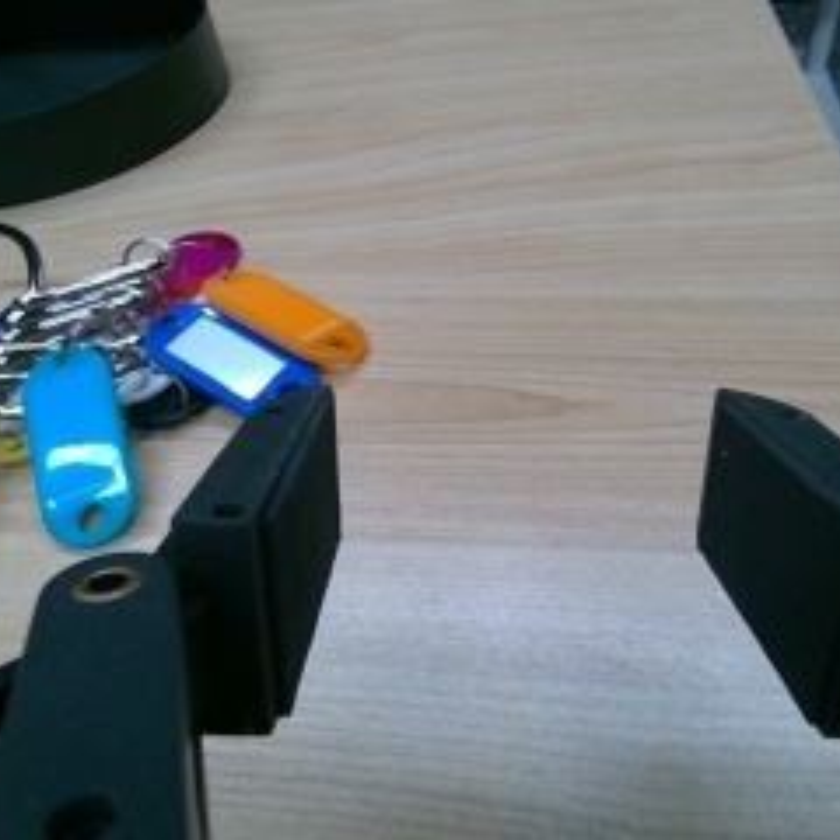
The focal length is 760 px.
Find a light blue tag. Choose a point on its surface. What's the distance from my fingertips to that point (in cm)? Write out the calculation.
Where the fingertips would meet: pixel (520, 464), depth ≈ 11.2 cm
Light blue tag: pixel (71, 414), depth ≈ 16.8 cm
Ahead = object depth − fingertip depth = 16.8 − 11.2 = 5.6 cm
Right of the fingertips ≈ -9.5 cm
Down from the fingertips ≈ -0.8 cm
Total distance = √(ahead² + right² + down²) = √(5.6² + (-9.5)² + (-0.8)²) = 11.1 cm
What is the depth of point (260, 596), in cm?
7.1
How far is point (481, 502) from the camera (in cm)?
16.0
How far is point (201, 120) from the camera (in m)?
0.303
